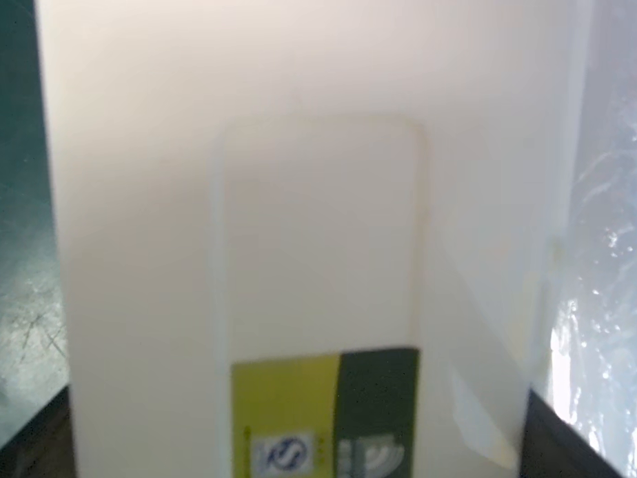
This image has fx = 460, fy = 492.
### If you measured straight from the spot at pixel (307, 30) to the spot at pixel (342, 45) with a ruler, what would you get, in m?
0.005 m

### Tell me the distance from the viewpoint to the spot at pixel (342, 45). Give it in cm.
6.1 cm

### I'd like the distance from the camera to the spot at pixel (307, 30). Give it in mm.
60 mm

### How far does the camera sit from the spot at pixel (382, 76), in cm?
6.4 cm

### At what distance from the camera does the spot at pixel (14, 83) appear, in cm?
13.2 cm

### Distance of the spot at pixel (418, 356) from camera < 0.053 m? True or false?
False

